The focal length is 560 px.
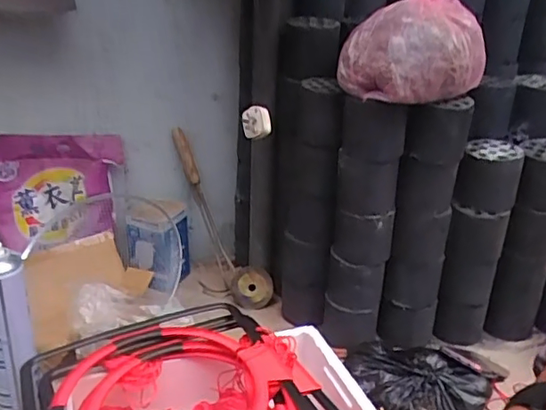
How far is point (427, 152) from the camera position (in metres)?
0.93

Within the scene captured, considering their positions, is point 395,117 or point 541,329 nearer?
point 395,117

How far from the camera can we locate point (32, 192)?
124.1cm

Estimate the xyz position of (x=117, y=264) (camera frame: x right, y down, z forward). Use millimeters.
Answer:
(-337, 128, 1205)

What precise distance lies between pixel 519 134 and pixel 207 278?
72.3cm

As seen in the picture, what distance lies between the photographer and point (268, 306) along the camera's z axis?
1.22 meters

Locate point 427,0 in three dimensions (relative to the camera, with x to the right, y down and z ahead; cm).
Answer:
(24.2, -32.1, 88.2)

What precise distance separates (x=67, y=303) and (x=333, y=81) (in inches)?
25.71

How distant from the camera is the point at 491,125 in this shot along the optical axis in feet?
3.40

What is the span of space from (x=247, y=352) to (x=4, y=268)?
36.5 cm

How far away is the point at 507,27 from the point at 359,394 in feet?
2.78

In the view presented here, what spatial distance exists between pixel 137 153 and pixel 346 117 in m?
0.56

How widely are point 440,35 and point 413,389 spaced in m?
0.55

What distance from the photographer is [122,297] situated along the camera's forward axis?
107.0cm

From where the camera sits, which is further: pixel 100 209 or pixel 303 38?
pixel 100 209

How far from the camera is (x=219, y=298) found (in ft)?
4.17

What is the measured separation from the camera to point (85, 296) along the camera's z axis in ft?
3.07

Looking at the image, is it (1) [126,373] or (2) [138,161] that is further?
(2) [138,161]

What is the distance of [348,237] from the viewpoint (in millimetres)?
983

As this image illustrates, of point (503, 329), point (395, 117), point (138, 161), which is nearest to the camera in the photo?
point (395, 117)

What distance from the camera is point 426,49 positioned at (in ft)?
2.67

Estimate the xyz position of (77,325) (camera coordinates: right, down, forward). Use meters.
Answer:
(-0.332, 0.204, 0.942)

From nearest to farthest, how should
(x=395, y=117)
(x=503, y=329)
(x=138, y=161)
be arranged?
1. (x=395, y=117)
2. (x=503, y=329)
3. (x=138, y=161)
